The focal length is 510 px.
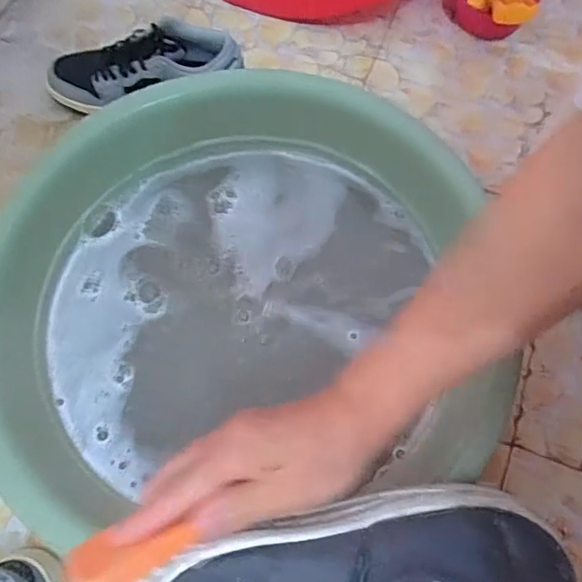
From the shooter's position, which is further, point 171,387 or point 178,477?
point 171,387

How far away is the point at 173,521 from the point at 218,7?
2.329ft

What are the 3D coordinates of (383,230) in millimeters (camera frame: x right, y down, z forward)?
(95, -62, 522)

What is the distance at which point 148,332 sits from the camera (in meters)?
0.48

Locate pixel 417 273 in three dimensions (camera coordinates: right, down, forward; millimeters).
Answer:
(125, -17, 500)

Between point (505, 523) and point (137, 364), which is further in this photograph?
point (137, 364)

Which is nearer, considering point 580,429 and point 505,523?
point 505,523

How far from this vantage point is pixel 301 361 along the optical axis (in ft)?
1.55

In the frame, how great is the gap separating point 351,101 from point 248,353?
0.871 ft

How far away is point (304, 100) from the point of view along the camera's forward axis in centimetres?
49.9

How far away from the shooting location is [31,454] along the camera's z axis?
39.1 cm

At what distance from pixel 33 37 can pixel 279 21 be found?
346 millimetres

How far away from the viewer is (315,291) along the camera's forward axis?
499mm

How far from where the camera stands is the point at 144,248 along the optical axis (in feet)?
1.67

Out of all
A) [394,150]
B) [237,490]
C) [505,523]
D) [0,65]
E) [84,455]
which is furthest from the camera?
[0,65]

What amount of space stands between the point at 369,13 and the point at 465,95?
0.19m

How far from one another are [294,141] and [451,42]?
0.36 metres

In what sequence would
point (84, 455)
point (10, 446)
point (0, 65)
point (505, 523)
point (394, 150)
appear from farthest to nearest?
1. point (0, 65)
2. point (394, 150)
3. point (84, 455)
4. point (10, 446)
5. point (505, 523)

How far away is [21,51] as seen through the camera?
0.70 m

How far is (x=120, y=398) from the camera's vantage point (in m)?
0.46

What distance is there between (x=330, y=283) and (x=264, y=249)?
75 mm

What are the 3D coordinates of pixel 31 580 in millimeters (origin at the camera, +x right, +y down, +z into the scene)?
(-223, 250, 436)

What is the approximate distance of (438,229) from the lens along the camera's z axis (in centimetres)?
49.5
